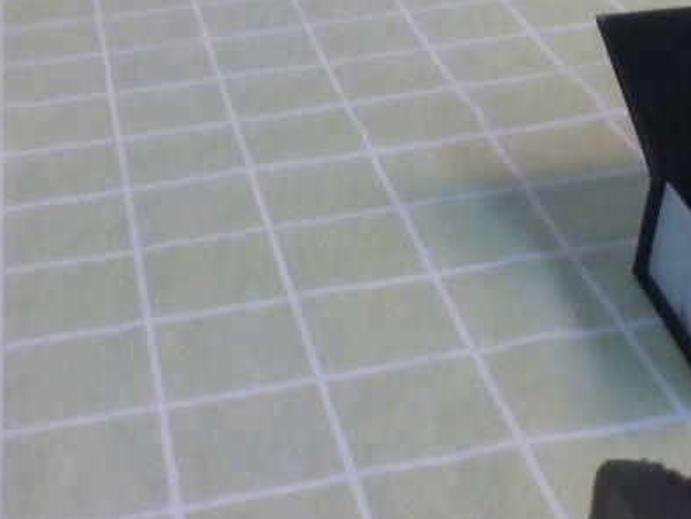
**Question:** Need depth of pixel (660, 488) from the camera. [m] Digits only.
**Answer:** 0.103

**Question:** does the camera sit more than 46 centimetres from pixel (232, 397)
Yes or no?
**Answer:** No.

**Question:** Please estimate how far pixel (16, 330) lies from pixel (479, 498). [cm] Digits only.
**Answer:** 15.9

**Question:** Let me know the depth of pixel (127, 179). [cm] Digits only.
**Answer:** 41.0

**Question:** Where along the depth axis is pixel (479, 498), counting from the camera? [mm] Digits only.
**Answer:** 279

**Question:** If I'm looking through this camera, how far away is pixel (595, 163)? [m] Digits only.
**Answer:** 0.409

